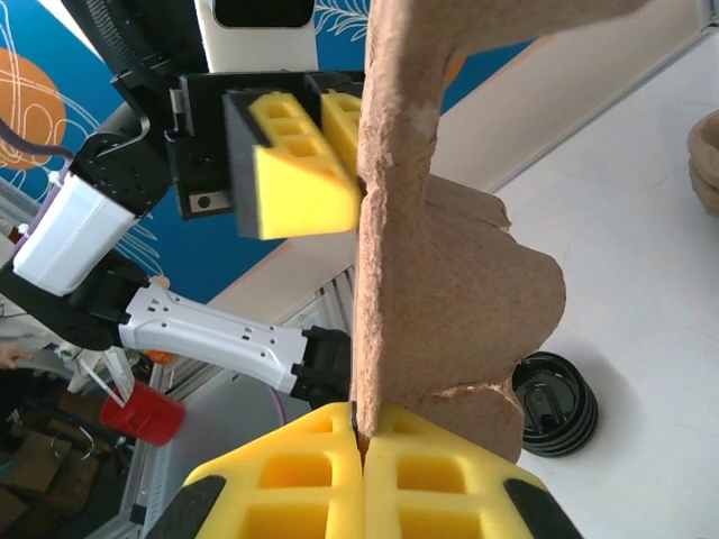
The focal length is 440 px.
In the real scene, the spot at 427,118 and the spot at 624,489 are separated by 424 mm, point to point.
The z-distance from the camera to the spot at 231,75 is 177 mm.
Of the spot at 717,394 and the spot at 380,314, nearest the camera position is the spot at 380,314.
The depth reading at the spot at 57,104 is 594 mm.
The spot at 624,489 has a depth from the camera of 368 mm.
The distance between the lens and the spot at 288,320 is 844 mm.
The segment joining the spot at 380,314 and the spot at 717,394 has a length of 437 mm.
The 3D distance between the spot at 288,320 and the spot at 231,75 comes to 695 mm.
